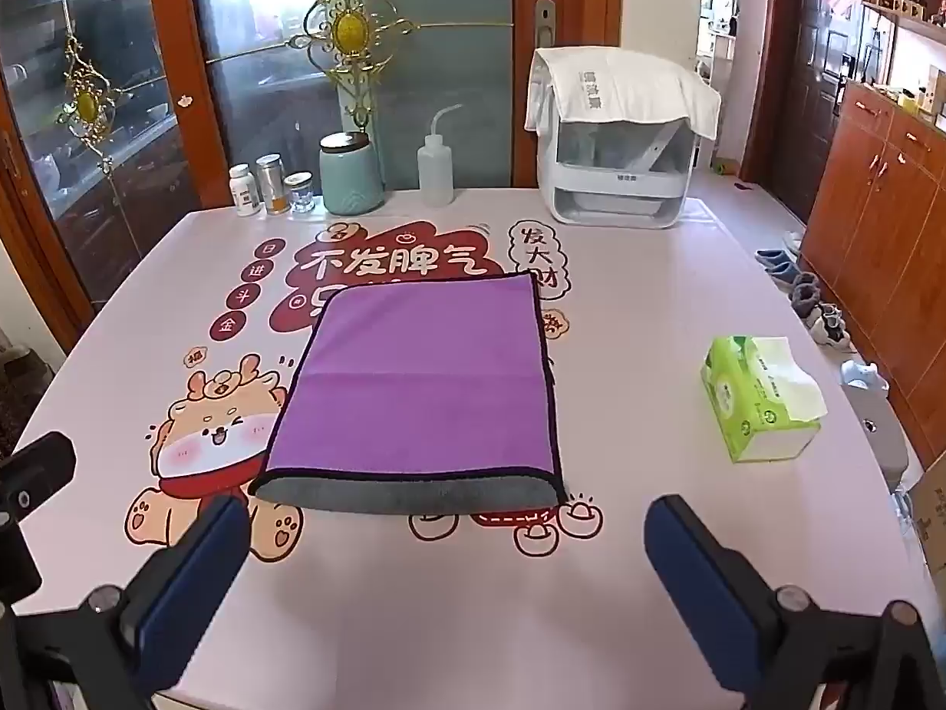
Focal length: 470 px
Would recording the width of the purple towel located at (417, 405) in place of the width of the teal canister overestimate or underestimate the true width of the teal canister?
=> overestimate
In a largest-first ranking, would it be wrong to place the teal canister behind the purple towel located at (417, 405)?
=> no
